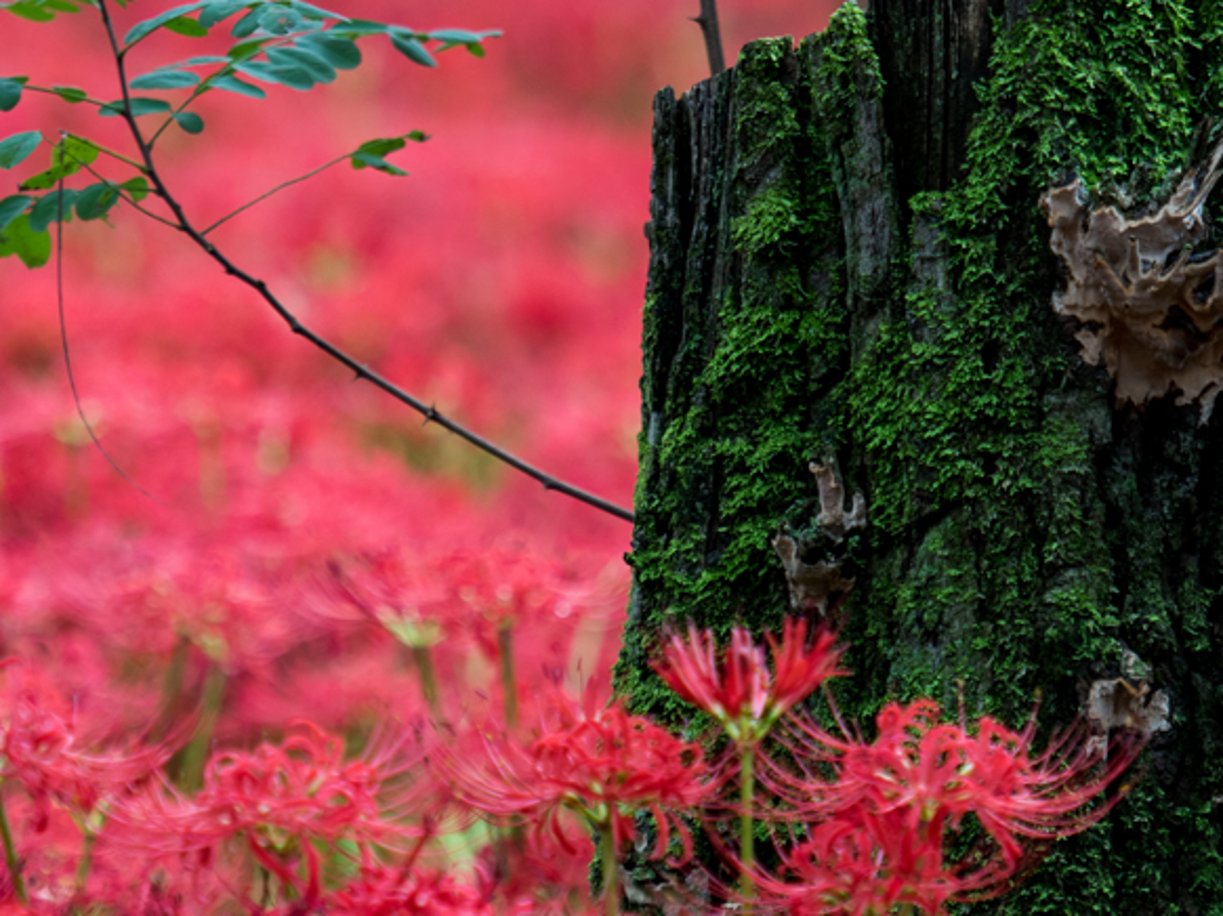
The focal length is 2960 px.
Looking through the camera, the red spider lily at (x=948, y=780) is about 4 feet away.
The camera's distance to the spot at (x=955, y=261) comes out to 4 feet.
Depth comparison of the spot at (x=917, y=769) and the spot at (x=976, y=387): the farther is the spot at (x=976, y=387).
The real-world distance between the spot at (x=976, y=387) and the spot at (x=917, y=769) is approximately 1 foot.
